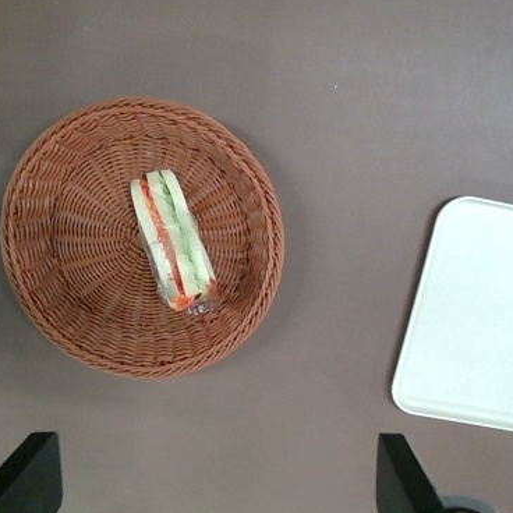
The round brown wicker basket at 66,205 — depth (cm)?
It's roughly 59.1 cm from the lens.
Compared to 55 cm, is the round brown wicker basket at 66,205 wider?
No.
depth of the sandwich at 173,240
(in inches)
Maybe 20.2 in.
